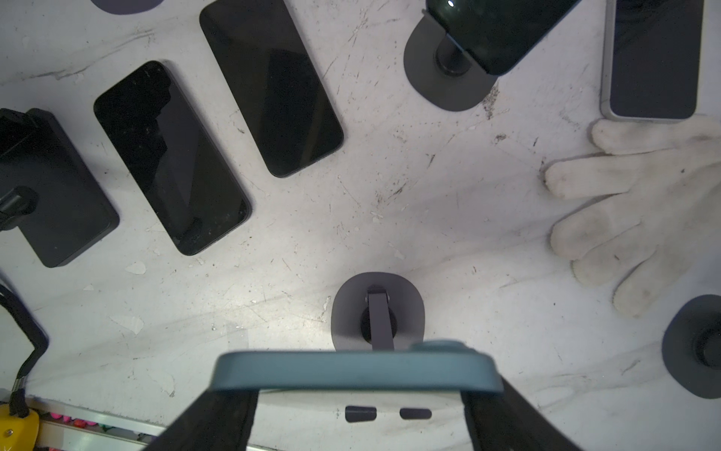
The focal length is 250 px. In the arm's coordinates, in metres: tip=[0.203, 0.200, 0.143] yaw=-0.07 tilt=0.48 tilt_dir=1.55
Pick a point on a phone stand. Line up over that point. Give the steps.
Phone stand: pixel (376, 312)
Going straight down, the gripper lands at: (361, 283)
Gap right in the picture ~ 0.012 m
Gap up in the picture ~ -0.015 m
Picture right, in the arm's axes = (cos(yaw), sin(yaw)) = (cos(-0.07), sin(-0.07)) = (0.998, -0.070)
Picture up, in the arm's axes = (-sin(yaw), cos(yaw)) = (0.070, 0.998)
Move = gap right * picture right + gap up * picture up = 0.012 * (0.998, -0.070) + (-0.015) * (0.070, 0.998) = (0.011, -0.016) m
New position = tip + move = (0.203, 0.200) + (0.011, -0.016) = (0.214, 0.184) m
Length of the move = sqrt(0.011**2 + (-0.016)**2) = 0.019 m
Lined up already (within 0.02 m)? 0.019 < 0.02, so yes
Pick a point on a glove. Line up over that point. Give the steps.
Glove: pixel (631, 211)
Going straight down, the gripper lands at: (361, 283)
Gap right in the picture ~ 0.235 m
Gap up in the picture ~ 0.061 m
Picture right, in the arm's axes = (cos(yaw), sin(yaw)) = (cos(-0.07), sin(-0.07)) = (0.998, -0.070)
Picture up, in the arm's axes = (-sin(yaw), cos(yaw)) = (0.070, 0.998)
Move = gap right * picture right + gap up * picture up = 0.235 * (0.998, -0.070) + 0.061 * (0.070, 0.998) = (0.239, 0.044) m
New position = tip + move = (0.203, 0.200) + (0.239, 0.044) = (0.442, 0.244) m
Length of the move = sqrt(0.239**2 + 0.044**2) = 0.243 m
Lined up already (within 0.02 m)? 0.243 >= 0.02, so no
